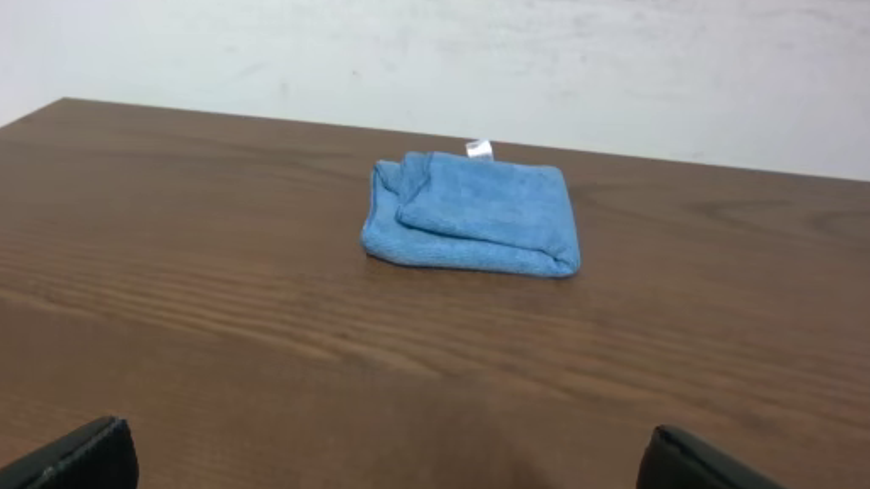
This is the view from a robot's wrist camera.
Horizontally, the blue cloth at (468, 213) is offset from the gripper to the right.
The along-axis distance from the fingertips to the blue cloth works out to 0.319 m.
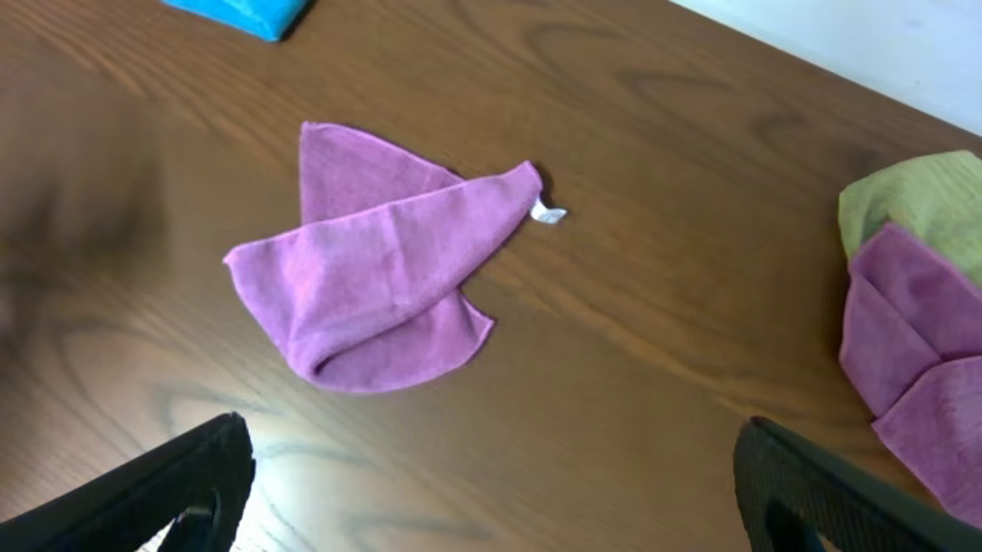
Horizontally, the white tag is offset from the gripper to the right.
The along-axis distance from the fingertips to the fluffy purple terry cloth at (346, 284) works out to 0.311 m.
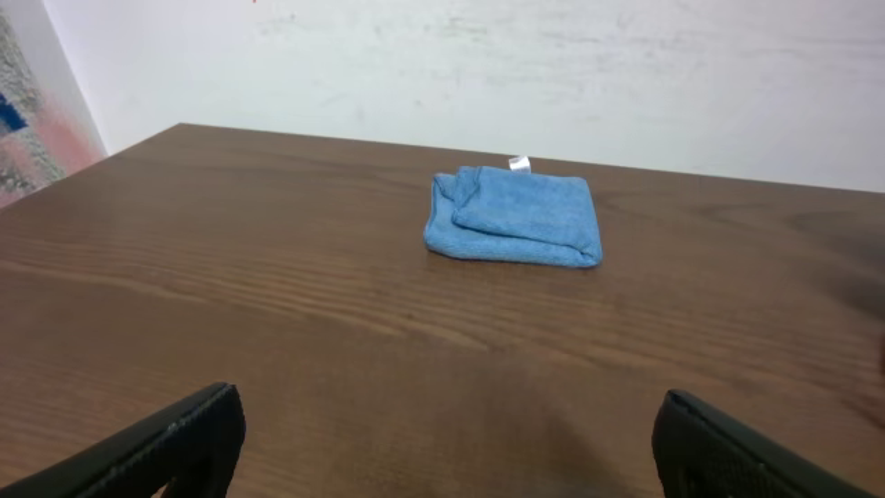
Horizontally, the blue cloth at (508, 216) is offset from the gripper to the right.
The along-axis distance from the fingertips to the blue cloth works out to 0.318 m.
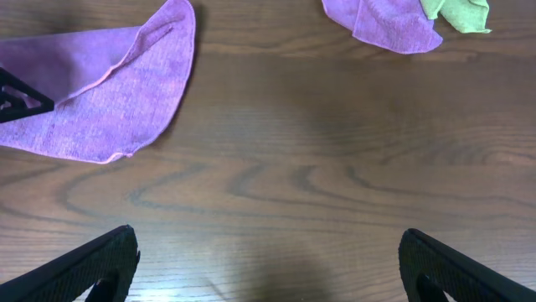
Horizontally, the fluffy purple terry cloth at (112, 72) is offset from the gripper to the left.
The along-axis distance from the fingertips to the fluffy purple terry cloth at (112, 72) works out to 0.349 m.
